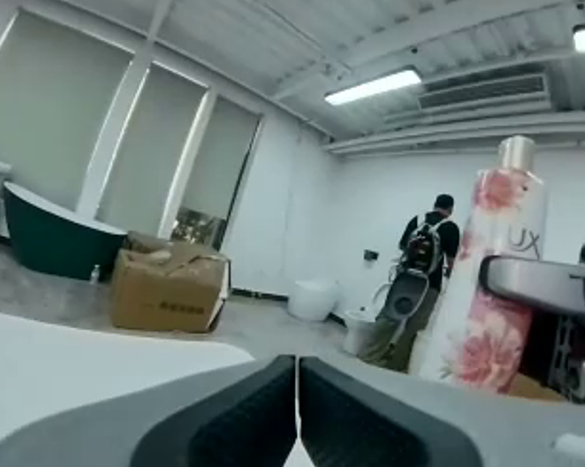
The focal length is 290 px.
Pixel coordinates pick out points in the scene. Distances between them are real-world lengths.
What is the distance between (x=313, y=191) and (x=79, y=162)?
3267 mm

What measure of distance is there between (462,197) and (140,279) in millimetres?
3278

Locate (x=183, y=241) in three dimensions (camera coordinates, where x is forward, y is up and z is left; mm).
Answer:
(3719, -111, 1456)

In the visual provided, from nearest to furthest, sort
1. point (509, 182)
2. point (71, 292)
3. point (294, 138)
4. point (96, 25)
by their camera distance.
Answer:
point (509, 182) → point (71, 292) → point (96, 25) → point (294, 138)

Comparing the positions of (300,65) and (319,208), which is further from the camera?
(319,208)

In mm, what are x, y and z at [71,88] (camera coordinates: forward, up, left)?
(2602, 1640, 2569)

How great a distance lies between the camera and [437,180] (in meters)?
3.25

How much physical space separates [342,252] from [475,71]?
9.495ft

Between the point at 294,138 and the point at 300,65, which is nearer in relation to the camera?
the point at 300,65

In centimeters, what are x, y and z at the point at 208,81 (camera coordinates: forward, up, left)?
(344.7, 202.6, 112.6)

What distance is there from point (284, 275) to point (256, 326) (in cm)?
153.2

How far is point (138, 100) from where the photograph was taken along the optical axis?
120.98 inches

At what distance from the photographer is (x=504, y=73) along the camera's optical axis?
1.98 metres

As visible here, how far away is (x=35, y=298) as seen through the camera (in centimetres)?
179.4

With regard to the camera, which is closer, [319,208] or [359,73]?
[359,73]

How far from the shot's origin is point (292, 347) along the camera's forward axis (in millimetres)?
2608

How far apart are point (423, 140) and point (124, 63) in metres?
3.74

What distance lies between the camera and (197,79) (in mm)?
3369

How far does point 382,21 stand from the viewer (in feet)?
6.70

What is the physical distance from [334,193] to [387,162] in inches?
41.26

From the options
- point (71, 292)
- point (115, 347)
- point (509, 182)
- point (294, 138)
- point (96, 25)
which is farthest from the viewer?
point (294, 138)

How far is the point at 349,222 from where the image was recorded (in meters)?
4.24

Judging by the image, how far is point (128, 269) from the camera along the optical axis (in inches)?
74.47
